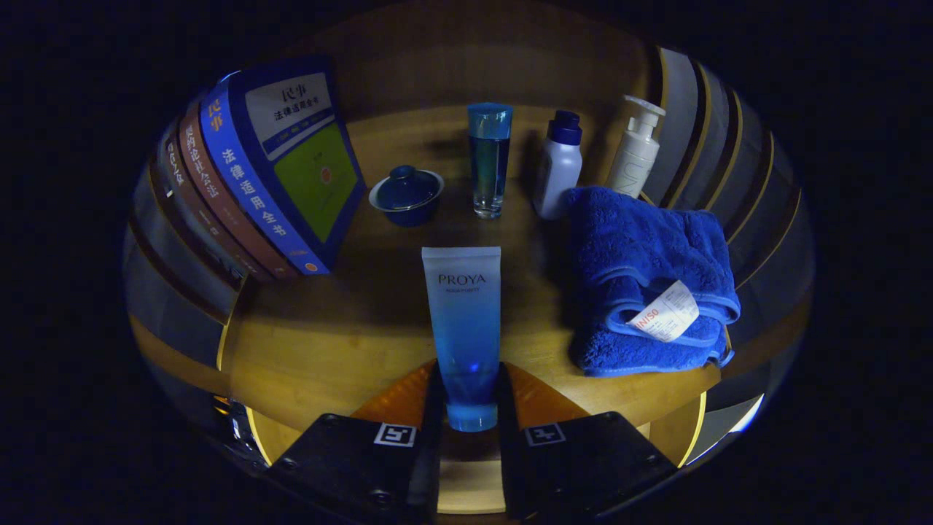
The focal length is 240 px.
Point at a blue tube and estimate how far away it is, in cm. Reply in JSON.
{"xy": [461, 268], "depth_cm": 9.8}
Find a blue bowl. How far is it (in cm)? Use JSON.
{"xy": [410, 217], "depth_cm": 23.3}
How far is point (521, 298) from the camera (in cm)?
19.1
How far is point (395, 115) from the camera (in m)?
0.20
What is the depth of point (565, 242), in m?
0.23
